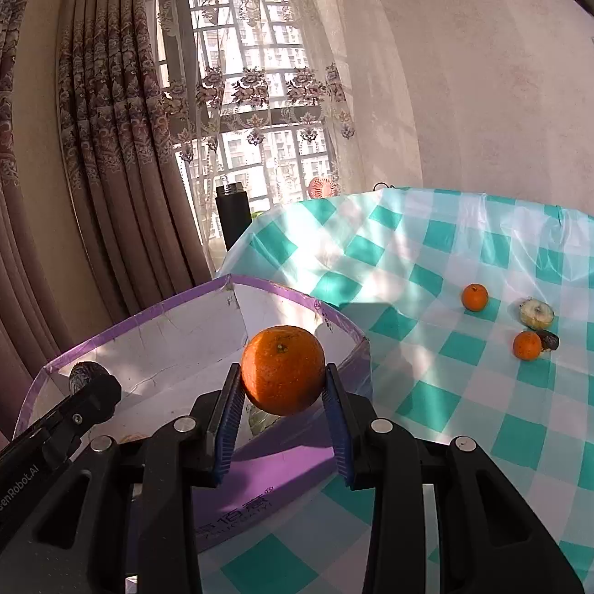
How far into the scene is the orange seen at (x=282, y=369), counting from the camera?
10 cm
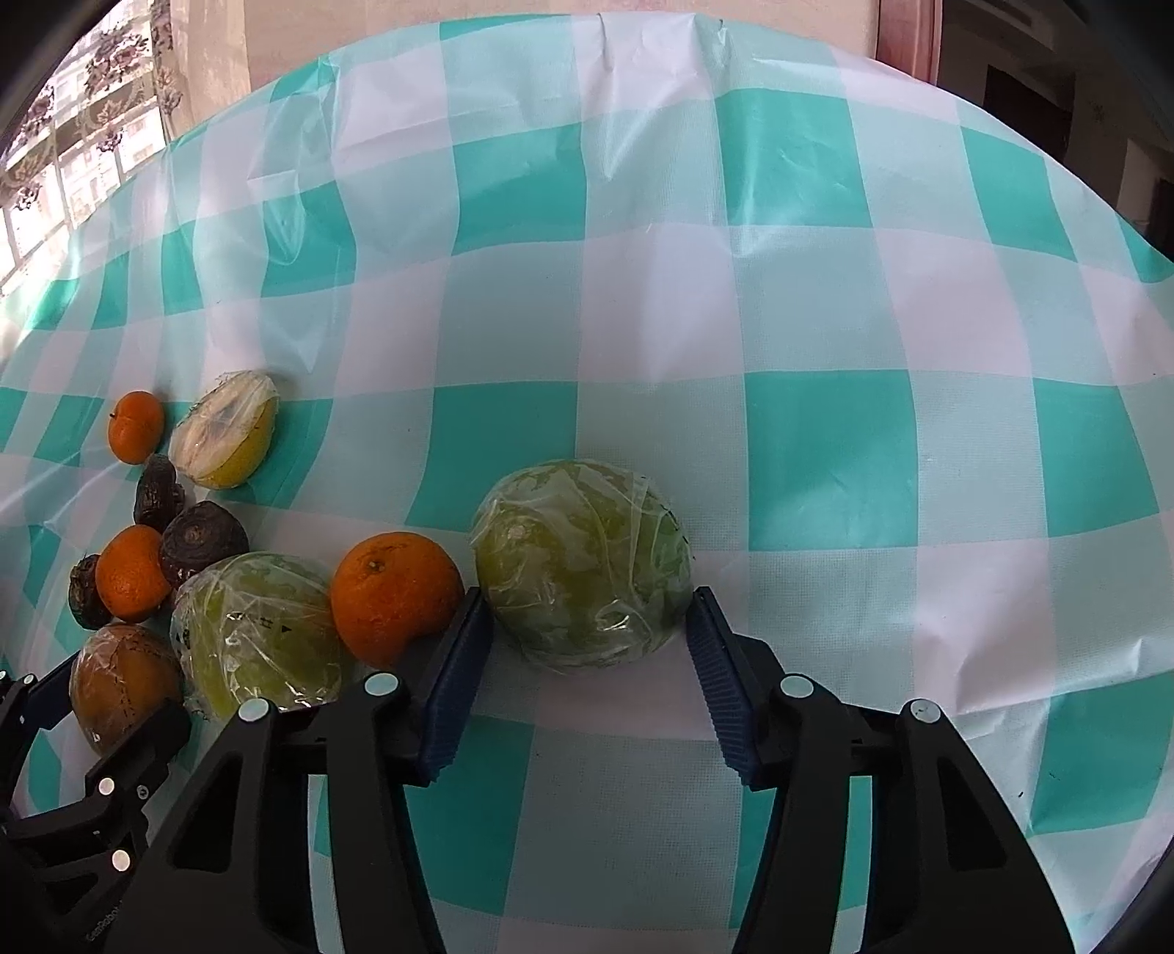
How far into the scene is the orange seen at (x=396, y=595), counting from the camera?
10 cm
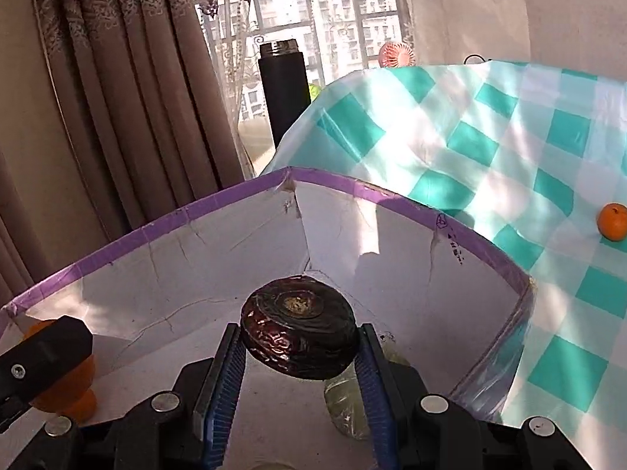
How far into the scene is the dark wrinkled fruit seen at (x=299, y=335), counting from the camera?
11 cm
